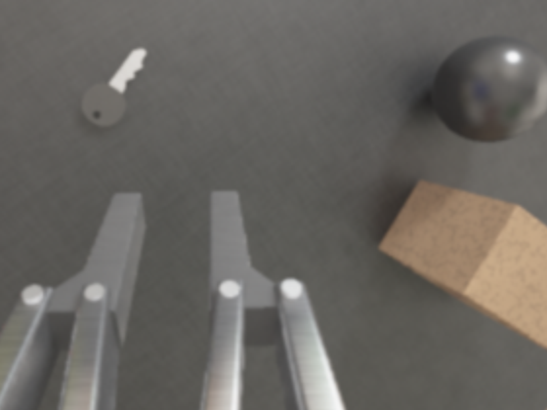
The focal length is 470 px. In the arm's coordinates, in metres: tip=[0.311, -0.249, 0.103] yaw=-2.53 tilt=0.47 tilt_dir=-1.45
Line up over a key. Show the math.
Key: pixel (110, 94)
Going straight down, the gripper lands at: (150, 170)
Offset right in the picture: about -0.018 m
Offset up in the picture: about 0.040 m
Picture right, in the arm's axes = (cos(yaw), sin(yaw)) = (cos(-2.53), sin(-2.53)) = (-0.819, -0.574)
Picture up, in the arm's axes = (-sin(yaw), cos(yaw)) = (0.574, -0.819)
Move = offset right * picture right + offset up * picture up = -0.018 * (-0.819, -0.574) + 0.040 * (0.574, -0.819) = (0.038, -0.022) m
Goal = tip + move = (0.311, -0.249) + (0.038, -0.022) = (0.349, -0.271) m
Length of the move = sqrt(0.038^2 + (-0.022)^2) = 0.044 m
Already lined up (within 0.02 m)? 0.044 >= 0.02, so no
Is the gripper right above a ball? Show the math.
Ball: pixel (493, 88)
Going straight down, the gripper lands at: (150, 170)
Offset right in the picture: about 0.162 m
Offset up in the picture: about 0.039 m
Picture right, in the arm's axes = (cos(yaw), sin(yaw)) = (cos(-2.53), sin(-2.53)) = (-0.819, -0.574)
Picture up, in the arm's axes = (-sin(yaw), cos(yaw)) = (0.574, -0.819)
Move = offset right * picture right + offset up * picture up = 0.162 * (-0.819, -0.574) + 0.039 * (0.574, -0.819) = (-0.110, -0.125) m
Goal = tip + move = (0.311, -0.249) + (-0.110, -0.125) = (0.201, -0.374) m
Length of the move = sqrt((-0.110)^2 + (-0.125)^2) = 0.167 m
Lined up (within 0.02 m)? 0.167 >= 0.02, so no
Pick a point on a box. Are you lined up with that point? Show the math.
Box: pixel (499, 264)
Going straight down, the gripper lands at: (150, 170)
Offset right in the picture: about 0.152 m
Offset up in the picture: about -0.042 m
Picture right, in the arm's axes = (cos(yaw), sin(yaw)) = (cos(-2.53), sin(-2.53)) = (-0.819, -0.574)
Picture up, in the arm's axes = (-sin(yaw), cos(yaw)) = (0.574, -0.819)
Move = offset right * picture right + offset up * picture up = 0.152 * (-0.819, -0.574) + (-0.042) * (0.574, -0.819) = (-0.149, -0.053) m
Goal = tip + move = (0.311, -0.249) + (-0.149, -0.053) = (0.162, -0.302) m
Length of the move = sqrt((-0.149)^2 + (-0.053)^2) = 0.158 m
Lined up (within 0.02 m)? 0.158 >= 0.02, so no
